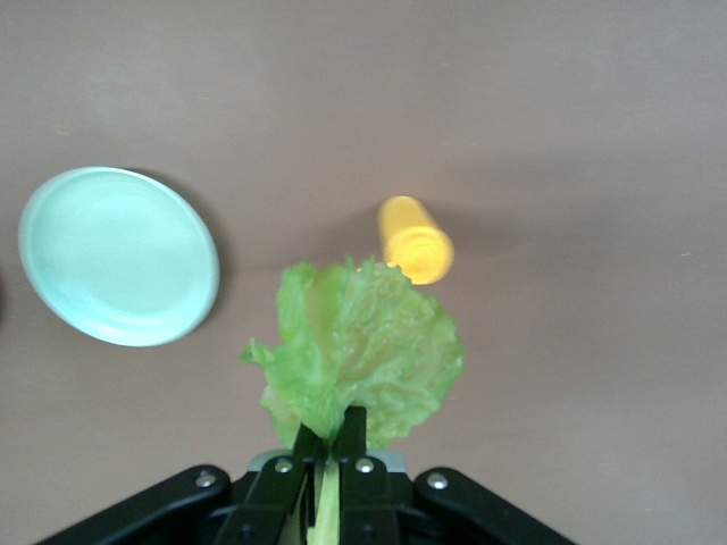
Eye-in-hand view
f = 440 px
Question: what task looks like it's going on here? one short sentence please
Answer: the gripper seems to be picking up or moving a lettuce leaf, maybe to put it on the plate.

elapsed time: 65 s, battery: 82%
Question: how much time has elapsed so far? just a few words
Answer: 65 seconds

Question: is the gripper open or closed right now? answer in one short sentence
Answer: the gripper is closed on the stem of the leaf.

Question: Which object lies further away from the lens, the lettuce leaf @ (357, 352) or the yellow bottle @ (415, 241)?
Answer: The yellow bottle

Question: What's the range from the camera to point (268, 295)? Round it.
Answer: Roughly 51 centimetres

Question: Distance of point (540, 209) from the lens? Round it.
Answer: Roughly 47 centimetres

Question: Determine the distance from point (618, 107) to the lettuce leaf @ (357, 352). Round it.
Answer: Roughly 43 centimetres

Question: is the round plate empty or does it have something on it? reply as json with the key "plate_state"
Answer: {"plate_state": "empty"}

